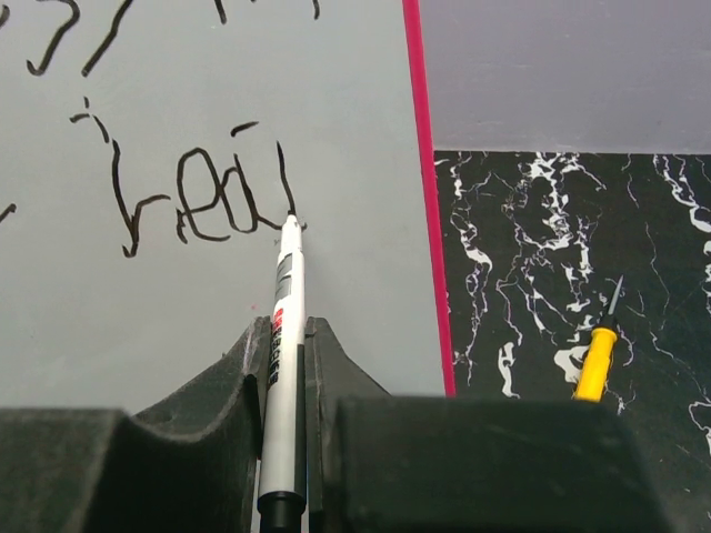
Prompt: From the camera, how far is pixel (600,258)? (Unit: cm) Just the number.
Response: 49

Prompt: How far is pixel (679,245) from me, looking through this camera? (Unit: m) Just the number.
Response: 0.49

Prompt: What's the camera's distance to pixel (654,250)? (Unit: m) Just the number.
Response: 0.49

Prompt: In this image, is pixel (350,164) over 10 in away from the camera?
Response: no

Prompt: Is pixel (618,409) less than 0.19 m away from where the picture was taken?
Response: no

